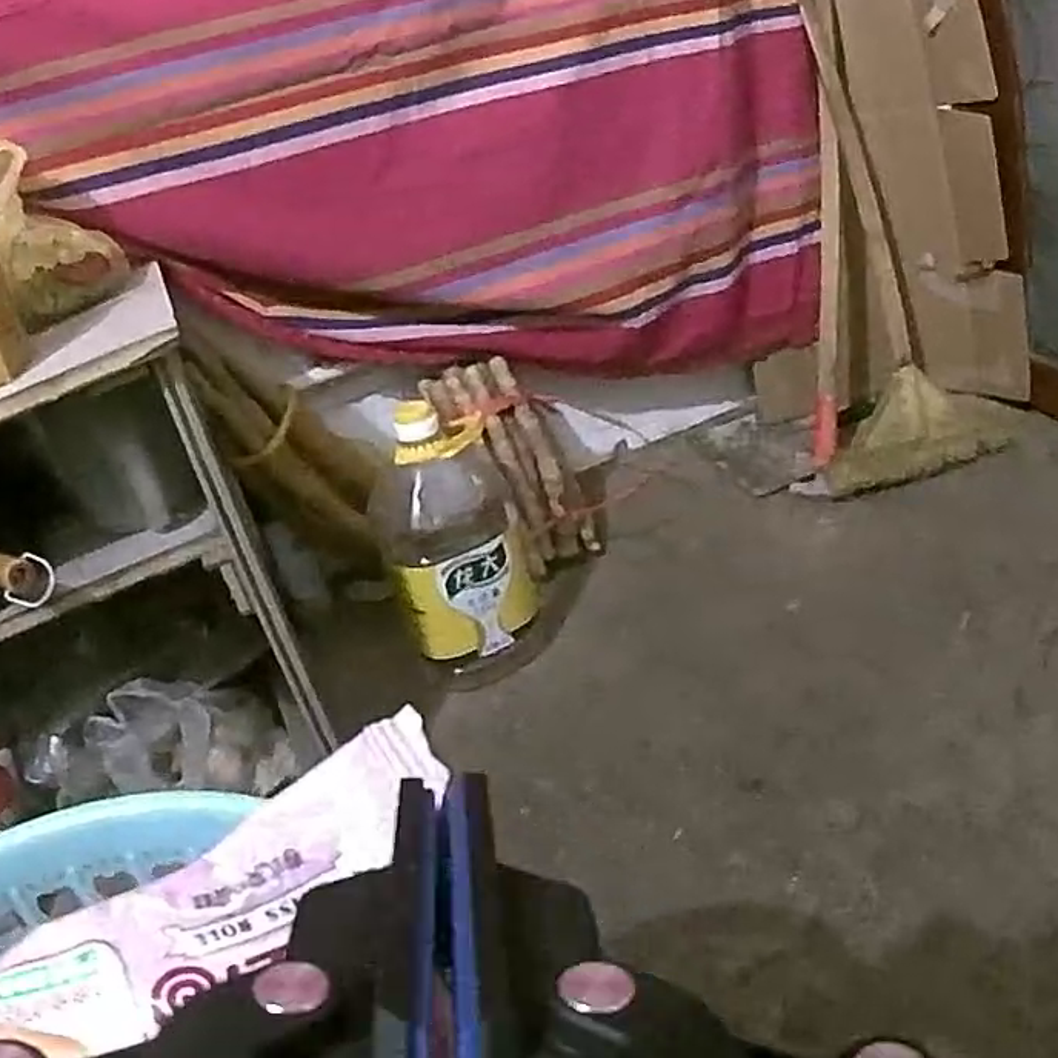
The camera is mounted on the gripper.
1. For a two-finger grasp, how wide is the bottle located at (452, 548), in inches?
About 5.9 inches.
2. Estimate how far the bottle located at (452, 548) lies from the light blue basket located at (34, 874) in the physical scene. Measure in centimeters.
About 77.8 centimeters.
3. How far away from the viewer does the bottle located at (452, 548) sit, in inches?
About 41.4 inches.
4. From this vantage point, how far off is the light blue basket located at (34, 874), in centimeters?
About 30.0 centimeters.
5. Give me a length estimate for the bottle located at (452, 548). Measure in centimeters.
About 31.1 centimeters.
